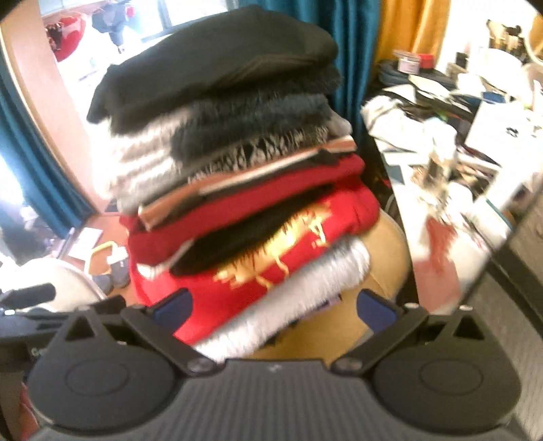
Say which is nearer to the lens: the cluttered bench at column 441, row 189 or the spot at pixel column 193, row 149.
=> spot at pixel column 193, row 149
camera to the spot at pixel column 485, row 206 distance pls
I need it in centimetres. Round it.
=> 27
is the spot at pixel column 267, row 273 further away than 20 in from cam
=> No.
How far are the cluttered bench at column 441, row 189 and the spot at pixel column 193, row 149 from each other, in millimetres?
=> 347
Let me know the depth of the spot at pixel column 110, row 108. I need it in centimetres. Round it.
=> 21
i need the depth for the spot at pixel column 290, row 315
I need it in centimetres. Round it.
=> 43
